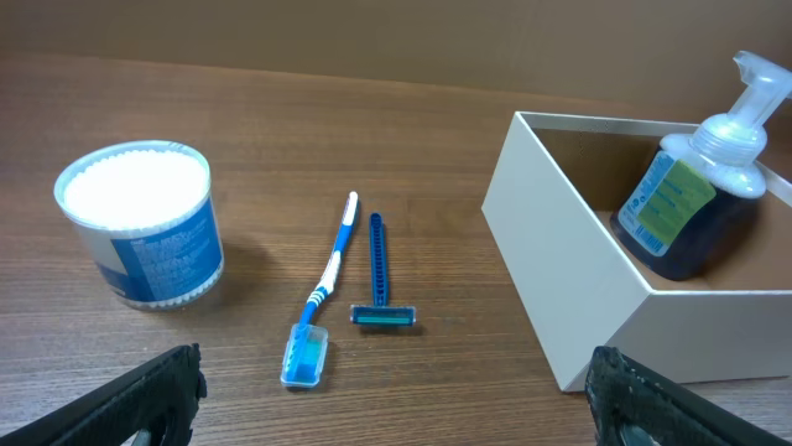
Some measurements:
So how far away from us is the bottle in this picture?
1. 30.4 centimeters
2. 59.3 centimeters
1
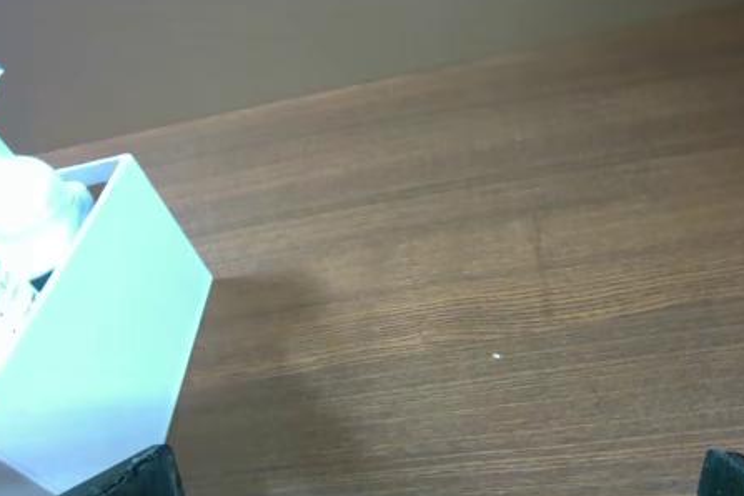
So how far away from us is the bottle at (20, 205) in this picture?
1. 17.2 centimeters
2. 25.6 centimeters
2
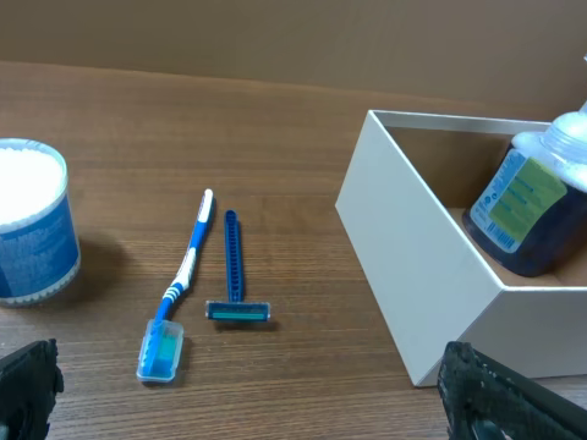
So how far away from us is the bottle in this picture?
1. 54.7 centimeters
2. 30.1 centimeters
2
